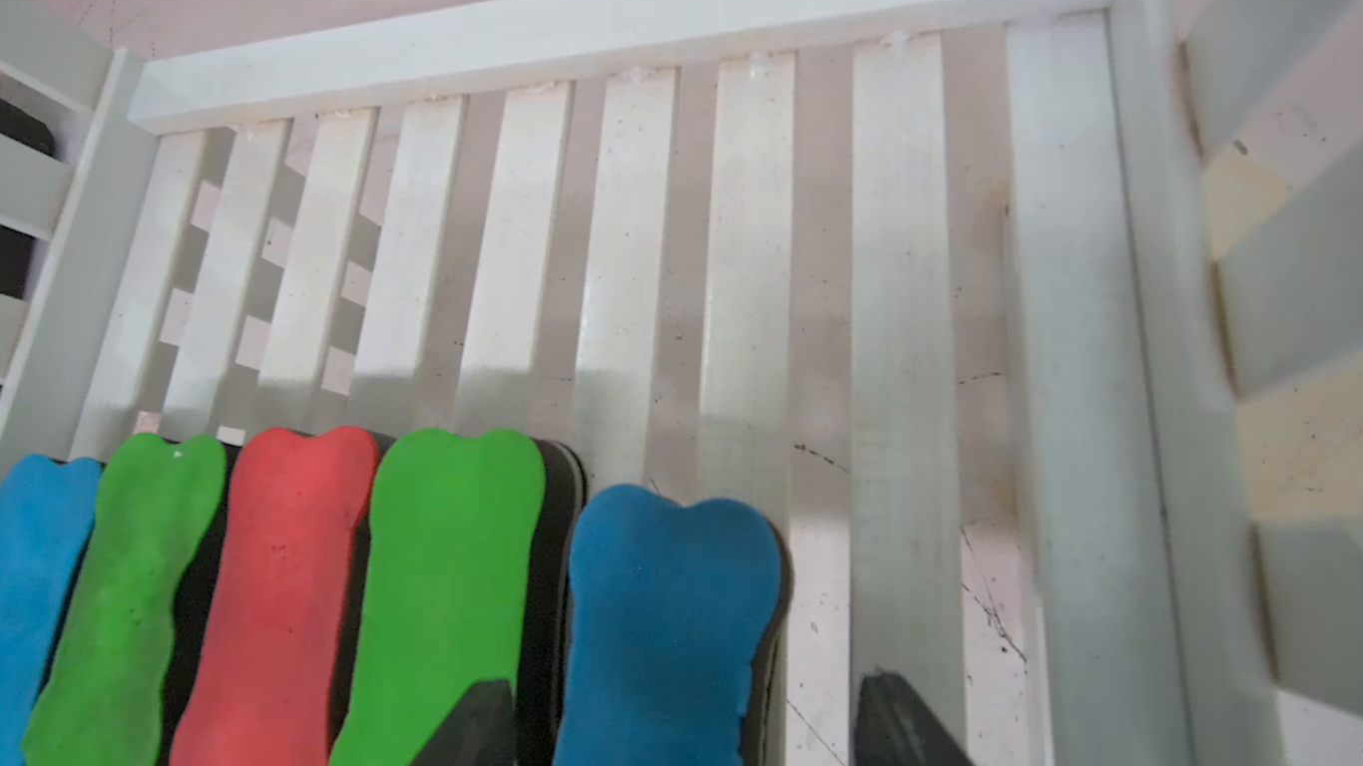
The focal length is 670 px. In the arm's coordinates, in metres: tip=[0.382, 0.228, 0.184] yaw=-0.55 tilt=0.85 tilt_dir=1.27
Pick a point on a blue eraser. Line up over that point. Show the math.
Blue eraser: pixel (664, 575)
Spot straight below the gripper: (703, 700)
Error right in the picture ≈ -0.007 m
Error up in the picture ≈ 0.018 m
Picture right, in the arm's axes = (cos(yaw), sin(yaw)) = (cos(-0.55), sin(-0.55)) = (0.853, -0.523)
Picture up, in the arm's axes = (-sin(yaw), cos(yaw)) = (0.523, 0.853)
Move = error right * picture right + error up * picture up = -0.007 * (0.853, -0.523) + 0.018 * (0.523, 0.853) = (0.003, 0.019) m
Target = tip + move = (0.382, 0.228) + (0.003, 0.019) = (0.385, 0.247) m
Distance to move = sqrt(0.003^2 + 0.019^2) = 0.019 m
Lined up to begin with (within 0.02 m)? 0.019 < 0.02, so yes
